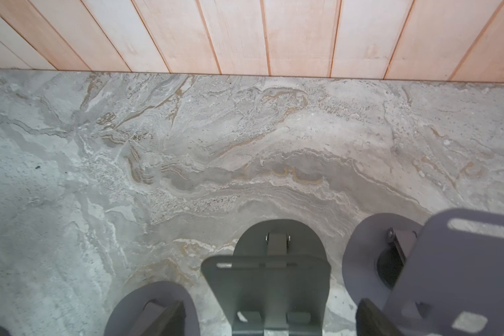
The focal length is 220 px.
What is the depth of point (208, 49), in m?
0.265
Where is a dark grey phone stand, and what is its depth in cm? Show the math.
Position in the image: (268, 283)
Edge pixels: (209, 286), (328, 291)
Apparent size = sqrt((328 - 209)**2 + (291 - 286)**2) = 119 px
Actual size ~ 5.6 cm
Distance = focal length * actual size / apparent size = 220 * 5.6 / 119 = 10.4 cm
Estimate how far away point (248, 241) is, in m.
0.199
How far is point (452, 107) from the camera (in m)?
0.221
